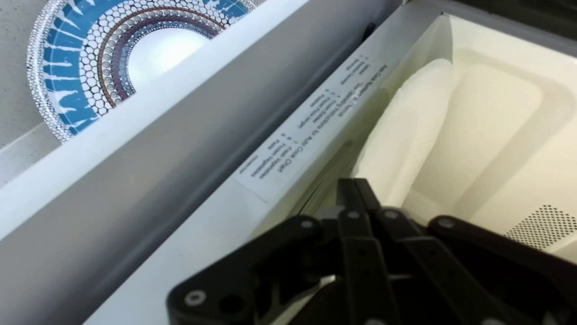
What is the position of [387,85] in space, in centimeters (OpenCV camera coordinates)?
(6.4, -5.2, 22.1)

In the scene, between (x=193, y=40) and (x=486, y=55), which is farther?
(x=193, y=40)

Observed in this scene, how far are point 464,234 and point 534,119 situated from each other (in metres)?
0.21

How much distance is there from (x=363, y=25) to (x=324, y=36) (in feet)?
0.20

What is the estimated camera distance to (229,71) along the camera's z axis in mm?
162

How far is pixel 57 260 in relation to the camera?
126 mm

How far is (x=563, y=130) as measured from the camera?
0.822ft

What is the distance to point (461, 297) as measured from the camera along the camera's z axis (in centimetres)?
7.7

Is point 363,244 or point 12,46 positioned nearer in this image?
point 363,244

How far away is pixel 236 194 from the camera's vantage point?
0.542 feet

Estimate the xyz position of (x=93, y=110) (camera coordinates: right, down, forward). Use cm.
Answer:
(-29.8, -8.0, 50.0)

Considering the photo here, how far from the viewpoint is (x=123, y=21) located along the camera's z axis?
55.8 cm

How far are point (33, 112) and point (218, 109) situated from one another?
1.975ft

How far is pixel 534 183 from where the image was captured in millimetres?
293

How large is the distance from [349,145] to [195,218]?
0.339 feet

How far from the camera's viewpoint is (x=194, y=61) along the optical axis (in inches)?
6.26
